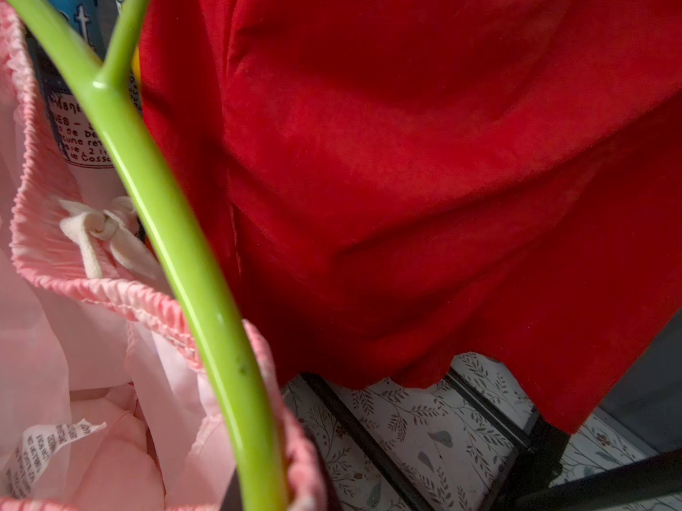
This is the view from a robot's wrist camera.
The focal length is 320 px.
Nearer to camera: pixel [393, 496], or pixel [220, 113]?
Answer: Pixel [220, 113].
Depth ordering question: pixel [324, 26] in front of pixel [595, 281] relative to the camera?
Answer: Yes.
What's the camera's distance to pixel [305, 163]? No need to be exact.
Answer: 0.17m.
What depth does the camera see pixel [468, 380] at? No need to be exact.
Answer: 0.51m.
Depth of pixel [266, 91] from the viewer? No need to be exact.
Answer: 0.15m.
